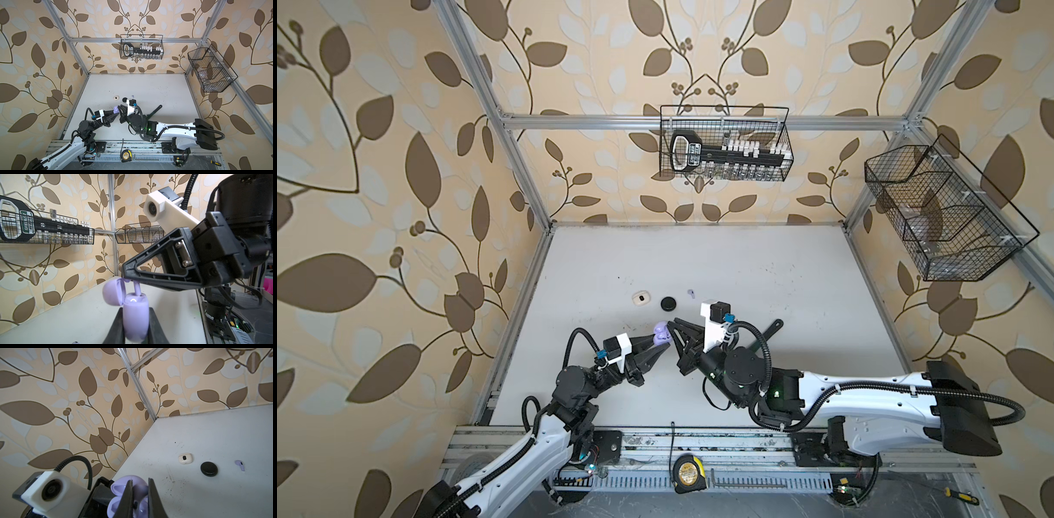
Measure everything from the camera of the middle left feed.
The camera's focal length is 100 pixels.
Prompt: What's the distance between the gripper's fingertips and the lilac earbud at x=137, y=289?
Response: 2.6 centimeters.

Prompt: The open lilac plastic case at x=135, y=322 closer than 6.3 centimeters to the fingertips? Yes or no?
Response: Yes.

